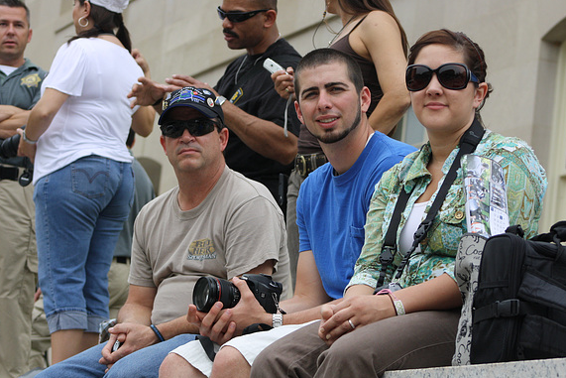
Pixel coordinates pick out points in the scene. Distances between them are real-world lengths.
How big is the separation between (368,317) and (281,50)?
165 inches

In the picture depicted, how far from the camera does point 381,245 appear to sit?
586 cm

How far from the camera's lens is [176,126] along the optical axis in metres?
7.65

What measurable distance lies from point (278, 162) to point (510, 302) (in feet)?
14.7

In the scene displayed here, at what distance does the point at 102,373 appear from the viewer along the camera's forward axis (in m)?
7.21

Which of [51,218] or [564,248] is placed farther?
[51,218]

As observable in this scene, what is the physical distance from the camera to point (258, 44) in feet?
30.0

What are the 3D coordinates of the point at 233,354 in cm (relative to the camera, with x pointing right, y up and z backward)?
(-19, -62, -573)

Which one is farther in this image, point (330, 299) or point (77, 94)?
point (77, 94)

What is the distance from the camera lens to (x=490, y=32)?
36.2 ft

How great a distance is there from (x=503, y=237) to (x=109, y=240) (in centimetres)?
497

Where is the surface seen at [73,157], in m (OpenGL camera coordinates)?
(-1.21, 0.18, -8.82)

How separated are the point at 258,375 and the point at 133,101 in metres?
4.03

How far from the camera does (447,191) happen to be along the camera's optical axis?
215 inches

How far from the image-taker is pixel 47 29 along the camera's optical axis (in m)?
23.0

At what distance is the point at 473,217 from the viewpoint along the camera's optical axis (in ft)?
16.2

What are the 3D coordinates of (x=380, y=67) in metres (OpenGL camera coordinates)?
(0.49, 0.62, -7.74)

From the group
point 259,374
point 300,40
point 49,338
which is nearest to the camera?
point 259,374

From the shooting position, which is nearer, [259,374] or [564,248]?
[564,248]

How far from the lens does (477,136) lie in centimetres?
564

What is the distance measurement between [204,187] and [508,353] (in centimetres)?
340

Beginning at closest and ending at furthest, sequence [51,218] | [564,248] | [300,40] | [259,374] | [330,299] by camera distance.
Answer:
1. [564,248]
2. [259,374]
3. [330,299]
4. [51,218]
5. [300,40]

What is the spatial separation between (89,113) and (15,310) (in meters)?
1.46
